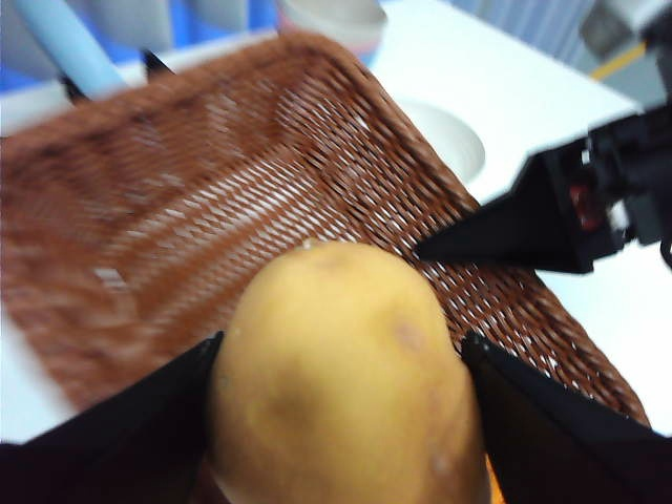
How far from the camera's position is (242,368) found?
9.7 cm

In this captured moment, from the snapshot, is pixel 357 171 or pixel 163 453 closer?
pixel 163 453

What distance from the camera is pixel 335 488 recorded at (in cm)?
8.6

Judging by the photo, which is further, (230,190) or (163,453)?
(230,190)

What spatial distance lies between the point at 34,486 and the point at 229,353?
4.5 centimetres

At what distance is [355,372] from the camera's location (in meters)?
0.089

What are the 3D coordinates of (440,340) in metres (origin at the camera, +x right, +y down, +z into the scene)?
(0.021, 0.019, 0.105)

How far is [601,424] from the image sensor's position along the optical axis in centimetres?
8.3

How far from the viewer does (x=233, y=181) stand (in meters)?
0.303

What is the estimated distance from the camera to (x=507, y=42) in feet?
2.922

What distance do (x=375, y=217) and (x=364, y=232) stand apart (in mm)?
12

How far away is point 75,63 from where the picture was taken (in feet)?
1.276

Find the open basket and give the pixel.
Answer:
(211, 210)

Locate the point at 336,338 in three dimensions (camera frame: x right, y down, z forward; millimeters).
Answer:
(-1, 17, 92)

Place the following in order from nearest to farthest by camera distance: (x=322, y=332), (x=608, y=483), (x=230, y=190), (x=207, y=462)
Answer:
(x=608, y=483)
(x=322, y=332)
(x=207, y=462)
(x=230, y=190)

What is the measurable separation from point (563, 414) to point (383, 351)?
0.034m

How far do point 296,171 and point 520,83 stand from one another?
24.64 inches

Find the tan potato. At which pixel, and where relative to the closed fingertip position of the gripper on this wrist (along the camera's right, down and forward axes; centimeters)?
[341, 379], offset (0.0, -0.3, -4.4)

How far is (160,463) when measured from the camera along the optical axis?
0.093 meters
